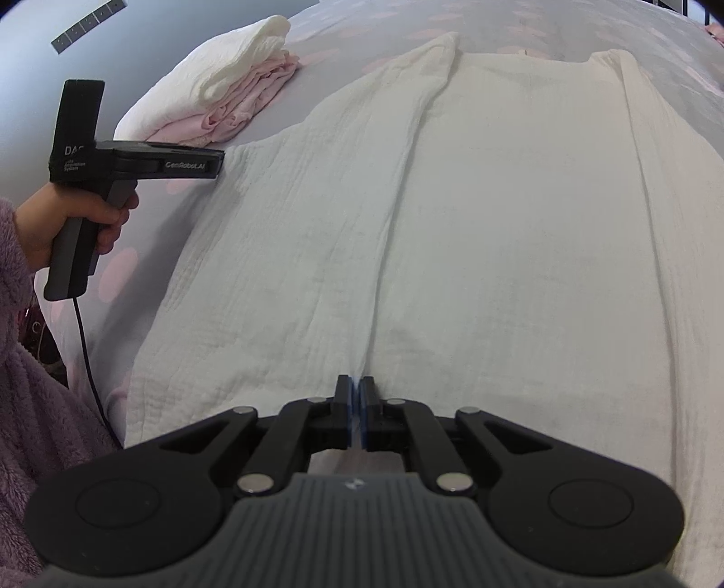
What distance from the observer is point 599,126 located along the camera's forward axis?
0.20m

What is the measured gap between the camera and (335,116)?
0.979ft

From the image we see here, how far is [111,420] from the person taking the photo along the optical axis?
0.21 m

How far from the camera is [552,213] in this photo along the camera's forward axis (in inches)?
6.94

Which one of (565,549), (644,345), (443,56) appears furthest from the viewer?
(443,56)

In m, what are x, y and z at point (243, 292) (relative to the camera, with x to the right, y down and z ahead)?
(-0.066, -0.007, 0.188)

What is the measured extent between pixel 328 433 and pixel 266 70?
474mm

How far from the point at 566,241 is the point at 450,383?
0.11 m

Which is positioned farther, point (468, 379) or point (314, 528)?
point (468, 379)

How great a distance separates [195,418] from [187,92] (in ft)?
1.15

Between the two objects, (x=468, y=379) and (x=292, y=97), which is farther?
(x=292, y=97)

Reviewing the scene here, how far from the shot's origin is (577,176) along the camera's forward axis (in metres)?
0.18

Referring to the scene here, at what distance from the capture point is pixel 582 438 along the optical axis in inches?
4.52

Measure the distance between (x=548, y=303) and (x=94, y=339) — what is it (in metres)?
0.39

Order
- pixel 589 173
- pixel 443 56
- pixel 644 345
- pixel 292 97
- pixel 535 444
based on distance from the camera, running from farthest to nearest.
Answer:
pixel 292 97 → pixel 443 56 → pixel 589 173 → pixel 644 345 → pixel 535 444

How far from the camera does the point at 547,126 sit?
21.7cm

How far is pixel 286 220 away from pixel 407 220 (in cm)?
8.3

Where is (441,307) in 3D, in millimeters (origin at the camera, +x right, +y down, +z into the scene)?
(43, 1, 167)

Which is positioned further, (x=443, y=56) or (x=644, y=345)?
(x=443, y=56)

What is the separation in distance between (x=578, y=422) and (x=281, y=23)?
553mm

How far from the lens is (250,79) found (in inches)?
13.83

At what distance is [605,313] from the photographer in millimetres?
136

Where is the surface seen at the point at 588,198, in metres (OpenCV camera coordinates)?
(0.149, -0.069, 0.174)
